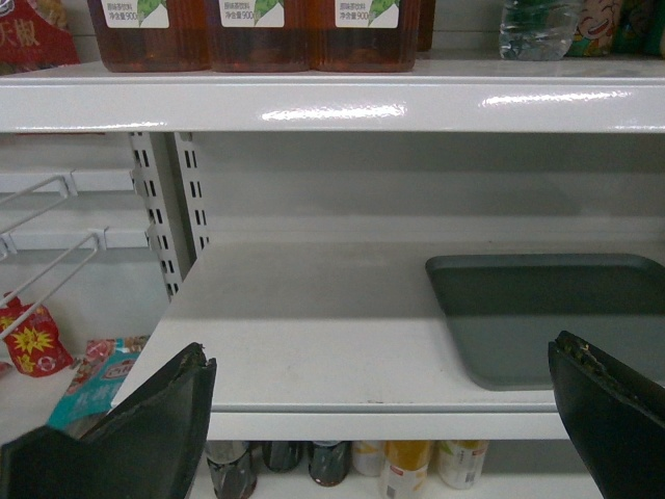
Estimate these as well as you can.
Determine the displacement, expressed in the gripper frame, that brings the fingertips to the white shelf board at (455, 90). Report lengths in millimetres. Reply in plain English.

Move 59 millimeters to the right, 28 millimeters up and 188 millimeters forward.

